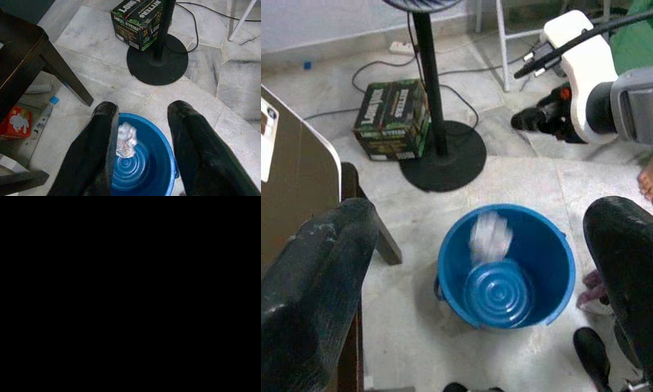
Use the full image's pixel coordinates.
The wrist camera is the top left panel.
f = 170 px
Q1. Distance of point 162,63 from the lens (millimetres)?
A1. Maybe 754 millimetres.

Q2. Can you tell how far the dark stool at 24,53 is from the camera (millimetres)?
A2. I'd estimate 310 millimetres.

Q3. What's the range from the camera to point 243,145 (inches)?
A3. I'd say 25.5 inches.

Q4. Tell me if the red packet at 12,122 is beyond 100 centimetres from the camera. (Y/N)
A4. N

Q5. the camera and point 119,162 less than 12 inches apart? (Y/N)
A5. N

